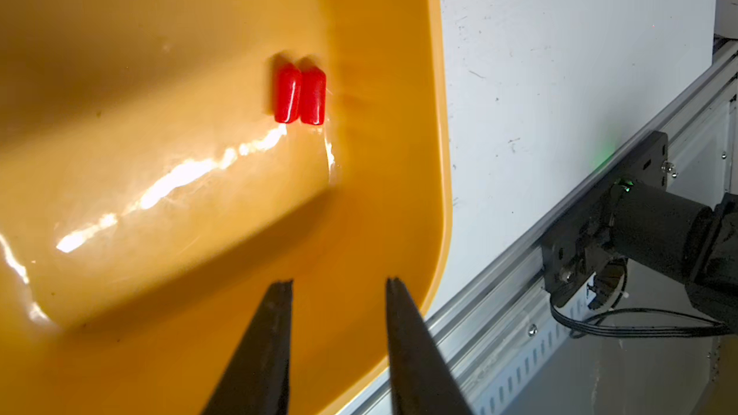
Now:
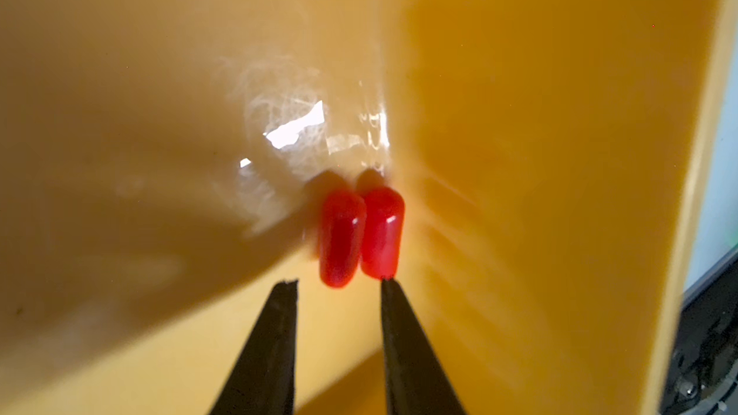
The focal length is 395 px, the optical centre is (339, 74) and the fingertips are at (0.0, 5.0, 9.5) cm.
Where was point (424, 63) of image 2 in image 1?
out of view
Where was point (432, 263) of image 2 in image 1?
[347, 118]
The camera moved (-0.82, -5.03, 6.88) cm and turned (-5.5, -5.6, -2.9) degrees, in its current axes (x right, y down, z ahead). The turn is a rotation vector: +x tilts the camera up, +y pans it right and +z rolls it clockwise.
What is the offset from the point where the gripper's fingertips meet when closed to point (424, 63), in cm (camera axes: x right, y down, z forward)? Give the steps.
Match in image 1: out of view, so can't triangulate
Estimated depth ≈ 9.5 cm
Right of the camera = (x - centre x) × depth / focal length = (424 - 339) × 9.5 / 395 = 2.0 cm
Down from the camera = (y - centre y) × depth / focal length = (63 - 74) × 9.5 / 395 = -0.3 cm
From the fingertips = (right, down, depth) - fingertips = (2.0, -0.3, 9.5) - (0.0, 5.0, 9.5) = (2.0, -5.3, 0.0) cm
Between the fingers? no
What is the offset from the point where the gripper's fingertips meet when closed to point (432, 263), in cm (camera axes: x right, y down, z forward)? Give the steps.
Match in image 1: (347, 118)
Lens distortion: small
With the camera's turn undone = (347, 118) rotated by (5.5, 5.6, 2.9) degrees = (384, 81)
Disparity in y = 81 - 263 = -182 px
Pixels from centre = 81 - 74 = 7 px
Depth = (focal length × move down - pixels from centre × move ahead) / disparity = (395 × (-5.03) - 7 × 6.88) / (-182) = (-1986.85 - 48.16) / (-182) = -2035.01 / (-182) = 11.2 cm
Right of the camera ≈ 2.6 cm
Down from the camera ≈ 5.0 cm
From the fingertips = (right, down, depth) - fingertips = (2.6, 5.0, 11.2) - (0.0, 5.0, 9.5) = (2.6, 0.0, 1.7) cm
Between the fingers? no
